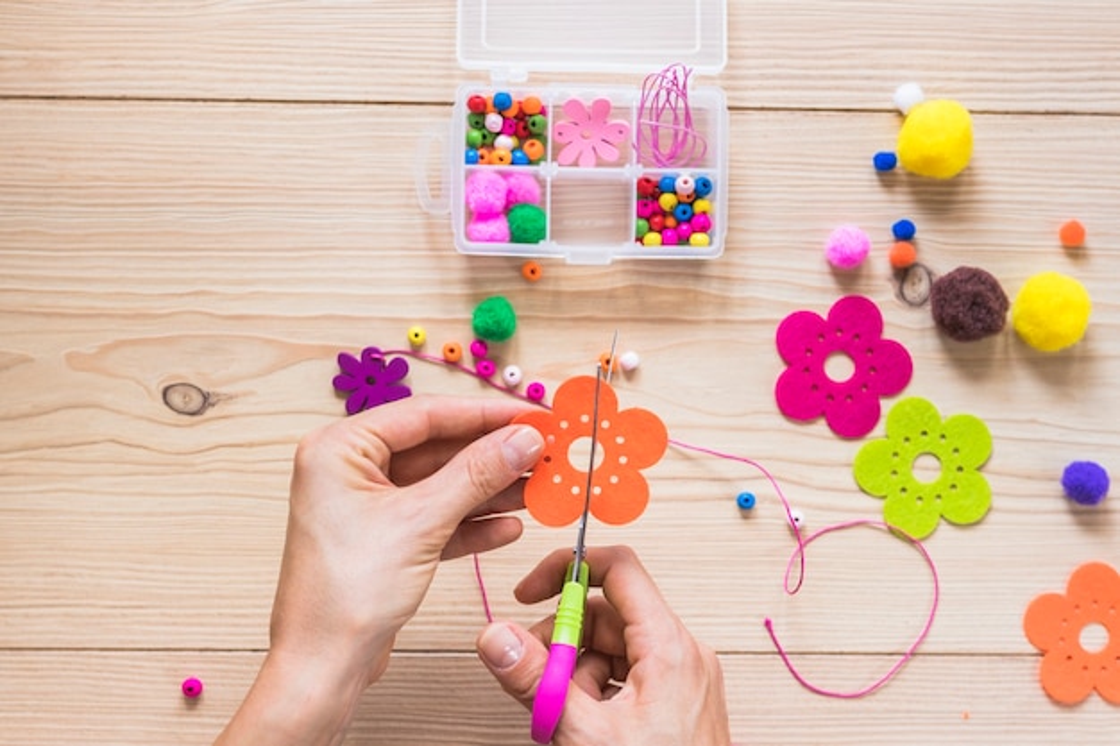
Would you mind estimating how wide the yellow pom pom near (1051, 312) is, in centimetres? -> 3.4
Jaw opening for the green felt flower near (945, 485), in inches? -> 2.4
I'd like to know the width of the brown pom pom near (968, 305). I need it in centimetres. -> 3.2
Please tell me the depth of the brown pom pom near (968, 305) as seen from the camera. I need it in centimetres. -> 69.2
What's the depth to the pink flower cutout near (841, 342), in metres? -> 0.704
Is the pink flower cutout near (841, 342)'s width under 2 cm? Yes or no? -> no
